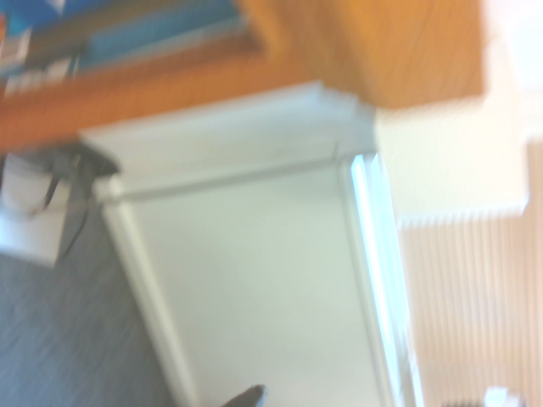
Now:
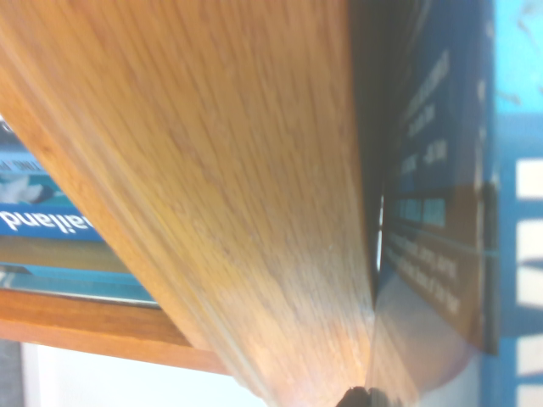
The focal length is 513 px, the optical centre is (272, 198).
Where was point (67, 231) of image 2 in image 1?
out of view
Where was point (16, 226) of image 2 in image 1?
[61, 0]
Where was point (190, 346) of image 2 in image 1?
[266, 50]
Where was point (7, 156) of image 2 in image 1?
out of view
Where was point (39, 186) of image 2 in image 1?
out of view
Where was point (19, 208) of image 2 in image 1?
out of view
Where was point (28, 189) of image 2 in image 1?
out of view
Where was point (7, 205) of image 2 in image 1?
out of view
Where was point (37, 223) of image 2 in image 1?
out of view
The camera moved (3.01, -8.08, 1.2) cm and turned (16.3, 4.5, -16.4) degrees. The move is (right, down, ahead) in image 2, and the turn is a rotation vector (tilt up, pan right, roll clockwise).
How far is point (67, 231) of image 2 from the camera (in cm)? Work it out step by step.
Same point in image 1: out of view, so can't triangulate
Depth ~ 30.9 cm
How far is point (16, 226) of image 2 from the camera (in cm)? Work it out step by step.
Same point in image 1: (61, 0)
Lens distortion: small
Without the rotation = (61, 0) rotated by (-16.3, -4.5, 16.4) degrees = (74, 96)
Shift in y = 96 - 226 = -130 px
Pixels from centre = 96 - 198 = -102 px
Depth = (focal length * move down - pixels from centre * move ahead) / shift = (513 * (-8.08) - (-102) * 1.2) / (-130) = (-4145.04 - (-122.4)) / (-130) = -4022.64 / (-130) = 30.9 cm
